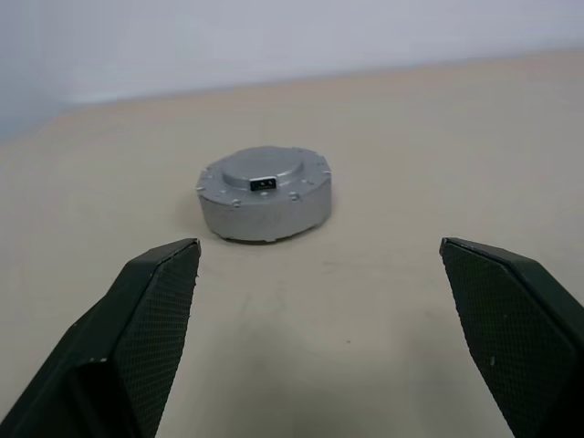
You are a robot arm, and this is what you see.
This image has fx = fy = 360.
The lid at column 265, row 175 is approximately 3.2 inches in width.
The motor housing at column 265, row 213 is approximately 3.2 inches in width.
distance from the lid at column 265, row 175 to the motor housing at column 265, row 213 is roughly 0.9 inches
The distance from the camera to the motor housing at column 265, row 213 is 8.1 inches.
The camera sees the lid at column 265, row 175 at a depth of 8.3 inches.
